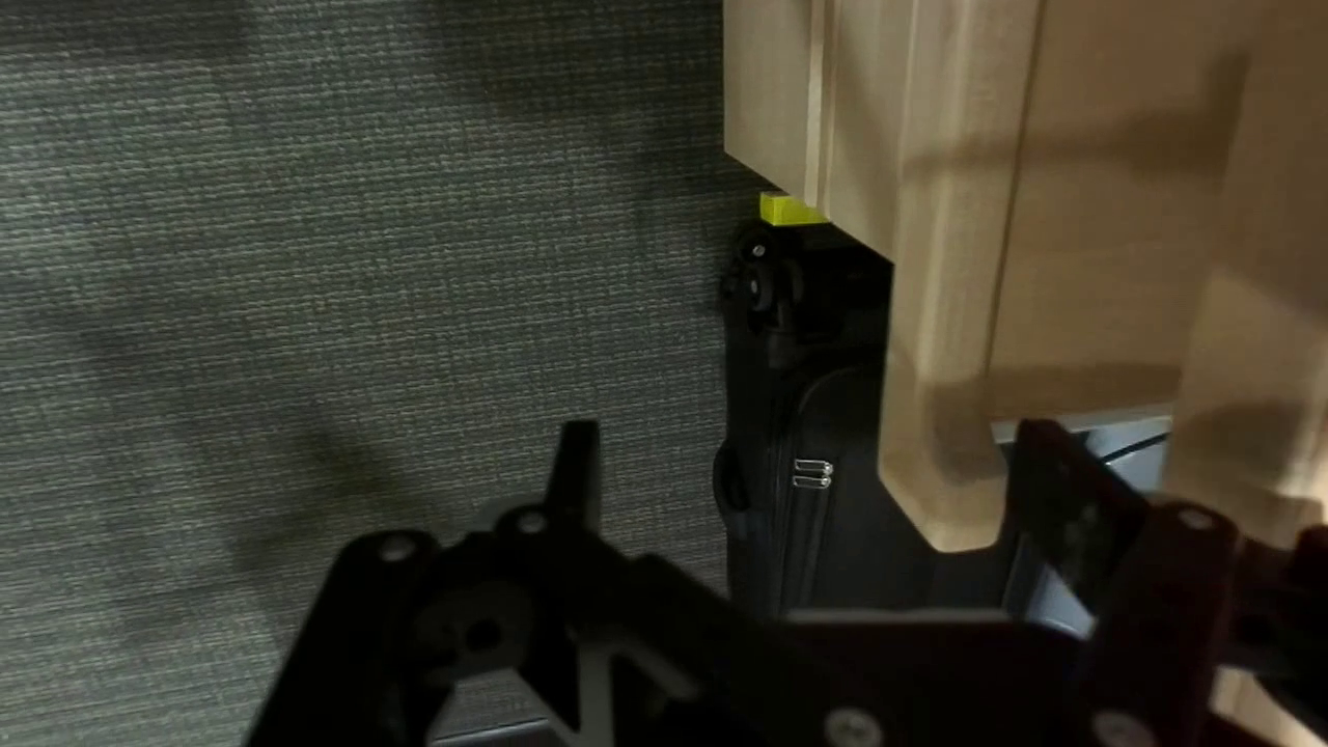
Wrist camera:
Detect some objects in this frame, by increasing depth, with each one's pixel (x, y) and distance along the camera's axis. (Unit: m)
1. light wooden cabinet: [1041, 182]; 0.174 m
2. black suitcase: [809, 520]; 0.809 m
3. yellow block: [777, 209]; 0.860 m

